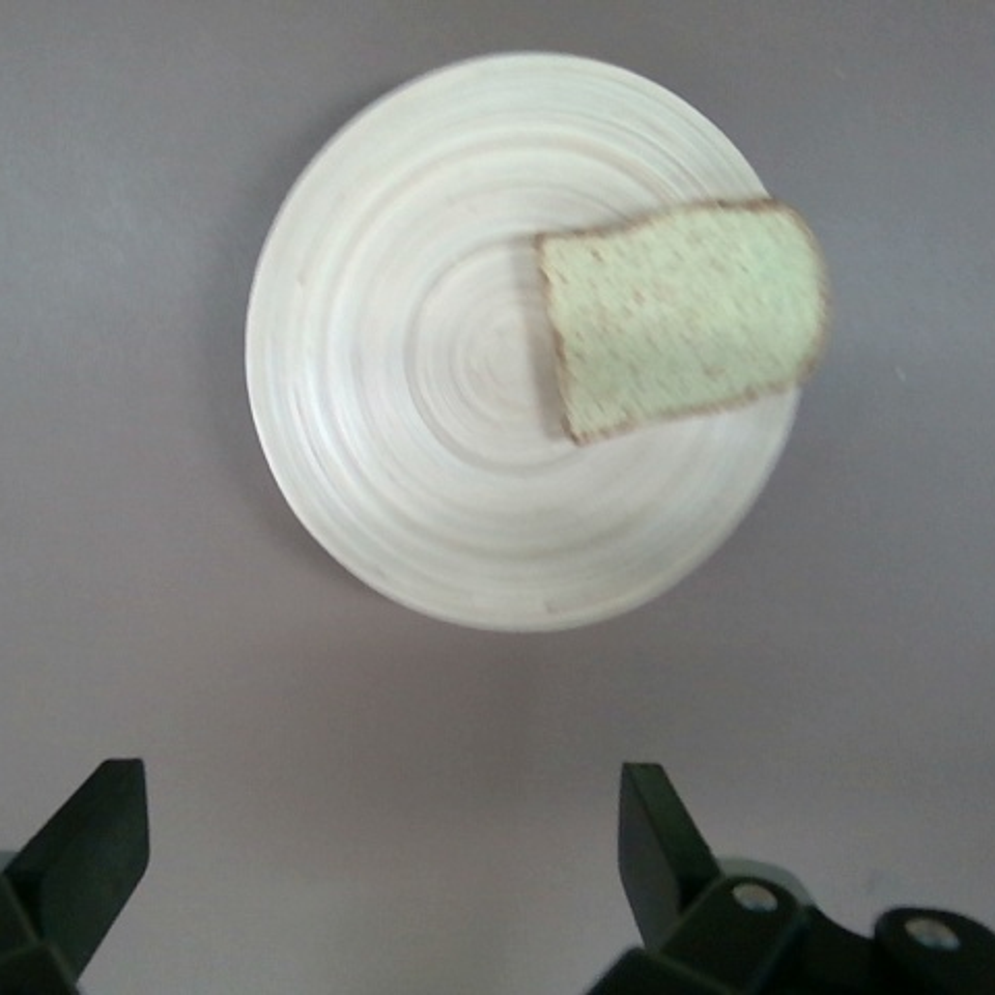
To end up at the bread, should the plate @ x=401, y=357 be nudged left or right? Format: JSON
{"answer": "right"}
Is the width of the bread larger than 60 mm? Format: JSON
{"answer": true}
